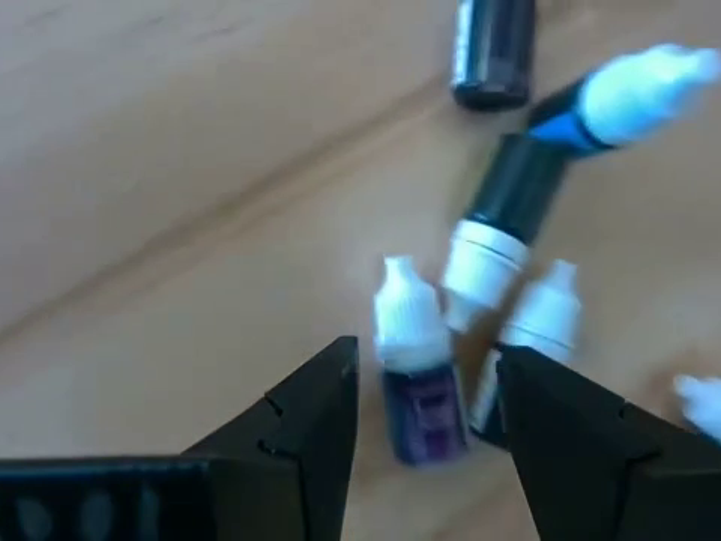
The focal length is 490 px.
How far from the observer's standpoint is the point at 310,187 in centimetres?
11.3

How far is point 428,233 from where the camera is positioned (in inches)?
4.57

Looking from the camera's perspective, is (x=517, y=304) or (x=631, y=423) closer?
(x=631, y=423)

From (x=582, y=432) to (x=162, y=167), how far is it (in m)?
0.096

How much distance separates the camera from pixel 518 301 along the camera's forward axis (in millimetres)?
114

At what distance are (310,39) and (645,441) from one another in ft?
0.333

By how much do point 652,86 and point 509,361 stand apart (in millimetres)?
56

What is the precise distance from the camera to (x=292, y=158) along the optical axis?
11.2 centimetres

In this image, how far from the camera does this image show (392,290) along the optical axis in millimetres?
107

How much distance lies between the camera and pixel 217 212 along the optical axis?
0.110 m

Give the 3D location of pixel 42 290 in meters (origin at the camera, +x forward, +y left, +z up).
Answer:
(0.104, 0.066, -0.004)

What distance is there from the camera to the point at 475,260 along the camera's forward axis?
10.5 centimetres

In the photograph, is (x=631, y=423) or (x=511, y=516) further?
(x=511, y=516)

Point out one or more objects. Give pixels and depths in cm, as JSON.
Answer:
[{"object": "purple bottle", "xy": [416, 380], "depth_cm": 10.6}]

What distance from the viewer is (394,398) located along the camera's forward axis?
10.7cm

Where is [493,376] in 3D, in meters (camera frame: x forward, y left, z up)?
(0.109, -0.030, -0.024)

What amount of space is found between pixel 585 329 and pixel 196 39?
0.368 ft
